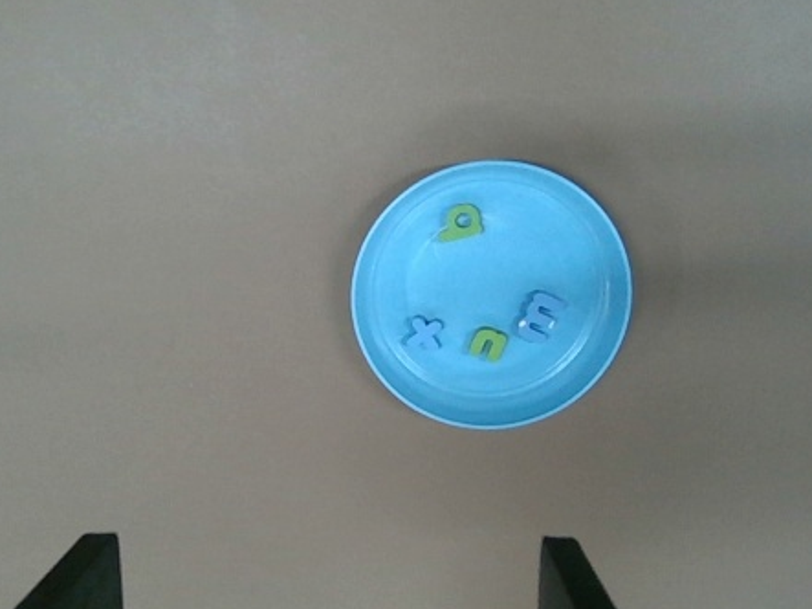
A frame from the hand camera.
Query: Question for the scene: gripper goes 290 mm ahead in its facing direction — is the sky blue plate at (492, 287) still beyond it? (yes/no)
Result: Yes.
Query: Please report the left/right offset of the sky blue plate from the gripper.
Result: The left/right displacement of the sky blue plate relative to the tool tip is 97 mm to the right.
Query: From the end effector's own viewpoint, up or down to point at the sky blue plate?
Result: From the wrist cam's viewpoint, getting the tool on the sky blue plate means going up.
